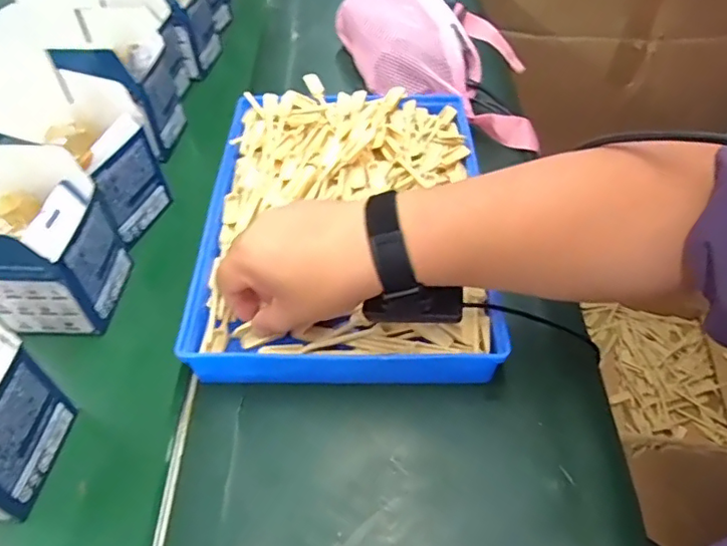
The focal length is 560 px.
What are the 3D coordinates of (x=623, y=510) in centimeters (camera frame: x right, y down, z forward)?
(16.8, 15.4, 36.5)

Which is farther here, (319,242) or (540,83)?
(540,83)

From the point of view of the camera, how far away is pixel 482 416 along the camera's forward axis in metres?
0.402

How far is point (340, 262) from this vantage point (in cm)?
35.0

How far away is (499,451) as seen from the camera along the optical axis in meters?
0.386

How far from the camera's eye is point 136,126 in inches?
19.00

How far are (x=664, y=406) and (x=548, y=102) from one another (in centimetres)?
56.7

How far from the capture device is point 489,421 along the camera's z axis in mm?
399

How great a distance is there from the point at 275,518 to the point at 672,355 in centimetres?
82.4

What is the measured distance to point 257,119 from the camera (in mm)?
559

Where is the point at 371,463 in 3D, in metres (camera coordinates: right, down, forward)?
(0.005, 0.128, 0.379)

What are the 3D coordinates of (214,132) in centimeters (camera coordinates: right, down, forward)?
(-17.7, -16.6, 66.9)

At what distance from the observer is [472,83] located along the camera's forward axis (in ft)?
2.023

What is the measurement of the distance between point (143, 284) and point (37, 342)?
10.7 cm

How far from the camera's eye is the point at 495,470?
378 mm

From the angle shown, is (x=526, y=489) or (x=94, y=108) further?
(x=94, y=108)

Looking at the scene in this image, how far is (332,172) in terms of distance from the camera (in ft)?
1.686

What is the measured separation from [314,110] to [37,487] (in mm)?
398

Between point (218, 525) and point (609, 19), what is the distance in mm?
1118

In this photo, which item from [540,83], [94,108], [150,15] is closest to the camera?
[94,108]

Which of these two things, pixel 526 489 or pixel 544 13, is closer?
pixel 526 489

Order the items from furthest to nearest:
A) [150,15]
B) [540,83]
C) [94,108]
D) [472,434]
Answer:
[540,83]
[150,15]
[94,108]
[472,434]

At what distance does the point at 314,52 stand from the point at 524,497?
1.934 feet
